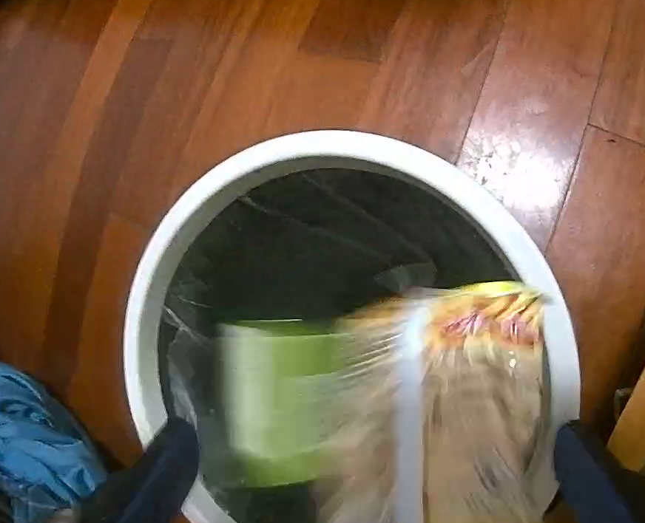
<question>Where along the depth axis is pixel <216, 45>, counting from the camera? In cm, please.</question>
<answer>57.5 centimetres.</answer>
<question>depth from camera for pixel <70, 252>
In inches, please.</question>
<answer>26.7 inches.</answer>
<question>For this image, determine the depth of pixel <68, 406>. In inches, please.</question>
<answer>26.3 inches.</answer>
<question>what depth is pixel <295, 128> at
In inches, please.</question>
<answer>20.1 inches.</answer>
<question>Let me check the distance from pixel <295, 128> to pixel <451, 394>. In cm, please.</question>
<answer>41.7 centimetres.</answer>
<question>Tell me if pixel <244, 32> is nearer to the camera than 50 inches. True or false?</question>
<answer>True.</answer>
